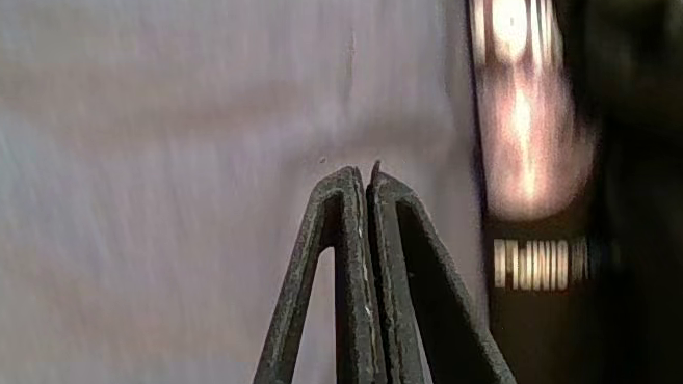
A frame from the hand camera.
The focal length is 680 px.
Tell me which of the point at (185, 246) and the point at (563, 373) sits nearer to the lens.
[1] the point at (563, 373)
[2] the point at (185, 246)
Answer: [2]
From this vantage point, how far off is the point at (473, 84)?
[1] 49.9 centimeters
[2] 26.1 centimeters
Answer: [2]
I need the actual distance from the point at (473, 84) to the point at (34, 296), not the on-screen one.
[1] 25.7 centimeters
[2] 17.2 centimeters
[3] 11.5 centimeters
Answer: [2]
is the point at (574, 250) behind the point at (34, 296) depth-wise
[1] Yes
[2] No
Answer: [1]
How far off is the point at (563, 373) from the point at (379, 42)?
[1] 14.3 centimeters
[2] 28.7 centimeters
[3] 7.1 centimeters
[4] 57.9 centimeters
Answer: [1]
In this picture, how far from the camera is the point at (379, 42)?
[1] 23.6 centimeters
[2] 42.6 centimeters
Answer: [1]
What is the depth value of the point at (587, 188)?
[1] 14.2 centimeters
[2] 7.7 centimeters
[3] 26.1 centimeters
Answer: [3]
